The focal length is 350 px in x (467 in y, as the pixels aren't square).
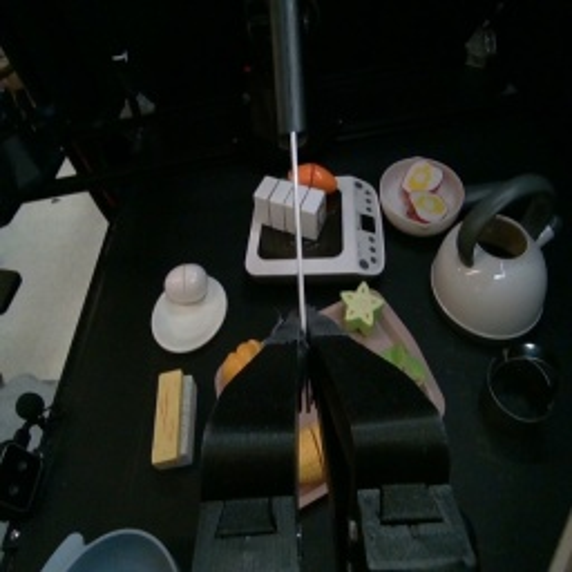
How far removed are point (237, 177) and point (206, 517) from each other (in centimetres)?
65.8

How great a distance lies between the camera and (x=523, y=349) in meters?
0.376

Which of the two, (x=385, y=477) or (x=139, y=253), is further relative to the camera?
(x=139, y=253)

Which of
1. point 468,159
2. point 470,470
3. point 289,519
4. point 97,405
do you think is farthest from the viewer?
point 468,159

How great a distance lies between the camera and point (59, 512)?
0.377 m

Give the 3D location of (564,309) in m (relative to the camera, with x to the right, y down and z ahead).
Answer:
(0.340, 0.021, 0.424)

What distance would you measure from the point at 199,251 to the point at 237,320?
14.2cm

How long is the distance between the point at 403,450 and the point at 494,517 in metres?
0.323

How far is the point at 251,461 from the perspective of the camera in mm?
71

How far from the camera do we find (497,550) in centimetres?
30.2

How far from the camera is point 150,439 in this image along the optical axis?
41.1 cm

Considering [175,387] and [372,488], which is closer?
[372,488]

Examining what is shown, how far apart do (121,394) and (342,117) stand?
1.835ft

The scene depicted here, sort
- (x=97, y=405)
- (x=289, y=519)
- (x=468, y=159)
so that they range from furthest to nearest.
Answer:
(x=468, y=159) > (x=97, y=405) > (x=289, y=519)

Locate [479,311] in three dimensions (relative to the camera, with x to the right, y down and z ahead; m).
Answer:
(0.220, 0.021, 0.397)

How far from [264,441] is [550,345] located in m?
0.453

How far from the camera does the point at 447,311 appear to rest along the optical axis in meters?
0.426

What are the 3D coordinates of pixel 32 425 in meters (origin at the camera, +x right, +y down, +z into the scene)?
(-0.319, 0.131, 0.437)

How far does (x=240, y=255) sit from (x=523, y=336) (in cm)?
39.4

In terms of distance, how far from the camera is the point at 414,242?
1.702 feet

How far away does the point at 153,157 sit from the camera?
0.746m

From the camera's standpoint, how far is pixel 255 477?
71 mm

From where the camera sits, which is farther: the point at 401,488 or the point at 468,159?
the point at 468,159
